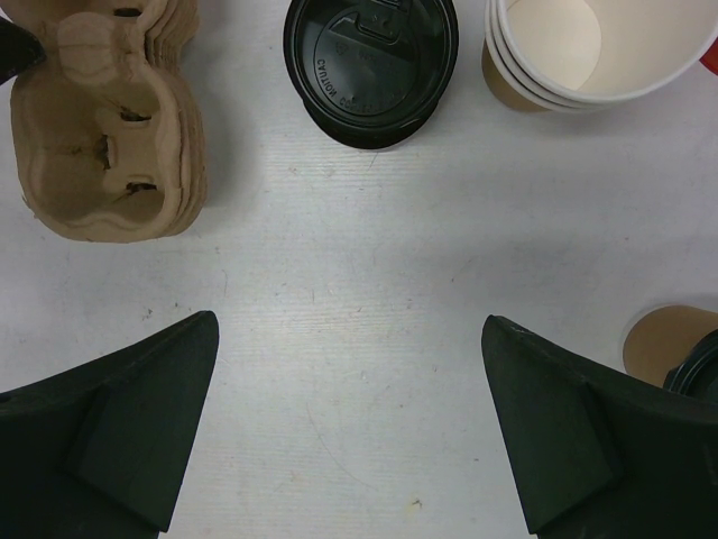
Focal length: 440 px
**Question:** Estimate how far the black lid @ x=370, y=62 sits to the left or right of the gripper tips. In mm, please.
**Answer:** Right: 11 mm

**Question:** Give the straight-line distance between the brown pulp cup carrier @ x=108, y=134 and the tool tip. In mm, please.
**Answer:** 241 mm

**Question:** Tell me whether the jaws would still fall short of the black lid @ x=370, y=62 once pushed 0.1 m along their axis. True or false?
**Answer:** True

